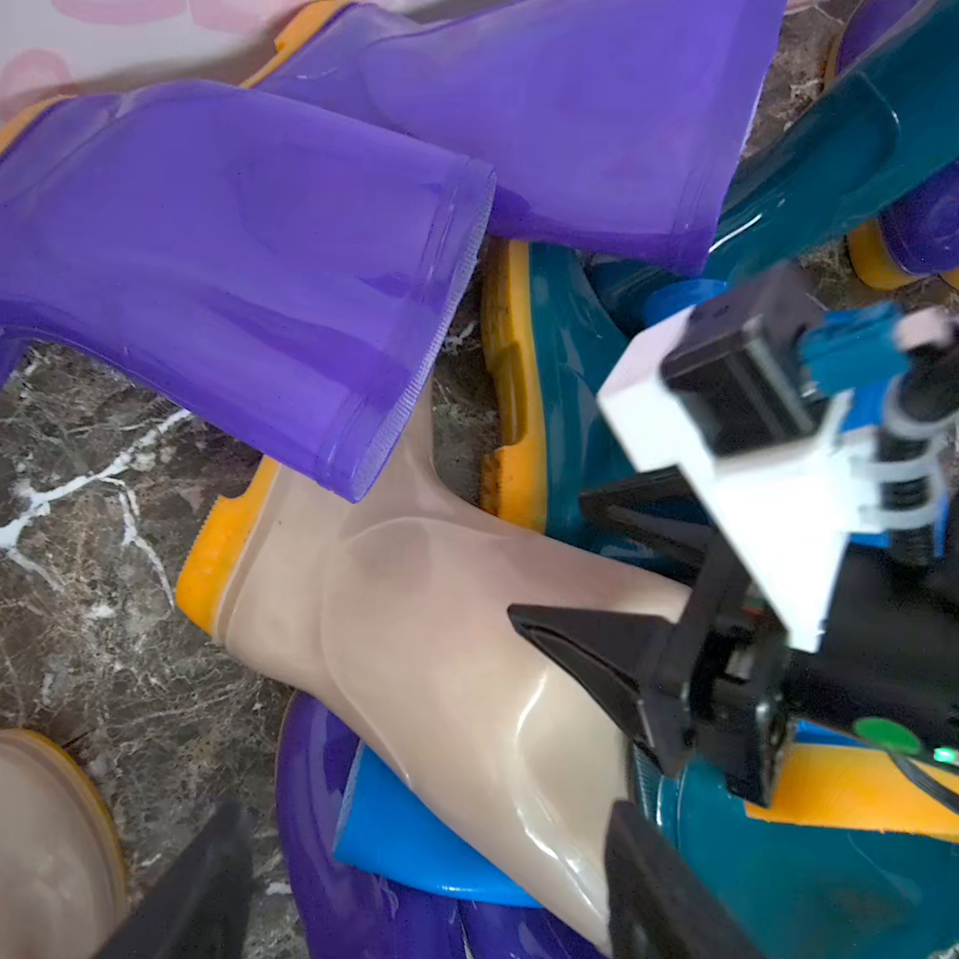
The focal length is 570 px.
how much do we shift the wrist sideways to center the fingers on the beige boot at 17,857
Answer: Something like 18.9 centimeters left.
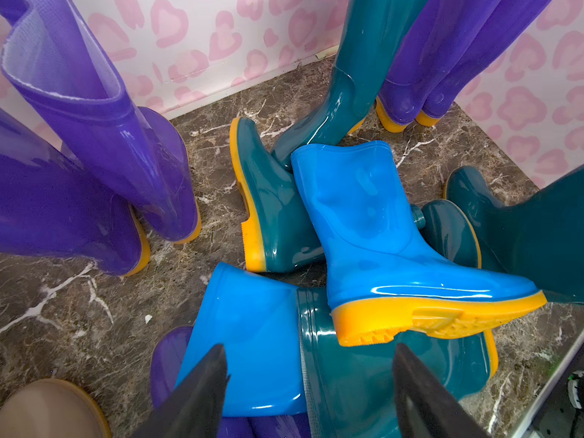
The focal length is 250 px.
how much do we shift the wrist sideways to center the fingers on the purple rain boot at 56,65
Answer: Something like 16.2 centimeters left.
